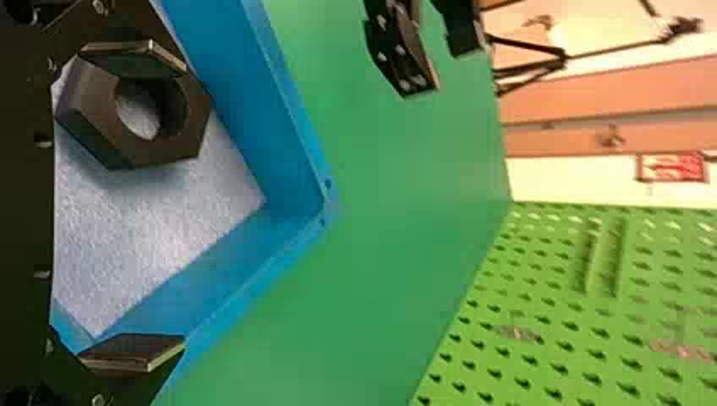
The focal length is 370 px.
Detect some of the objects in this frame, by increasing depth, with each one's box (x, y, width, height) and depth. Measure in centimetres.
black hex nut: [56, 58, 155, 111]; 22.6 cm
blue plastic bin: [52, 0, 281, 381]; 29.1 cm
green pegboard: [411, 203, 306, 203]; 73.7 cm
red sign: [638, 152, 71, 31]; 113.1 cm

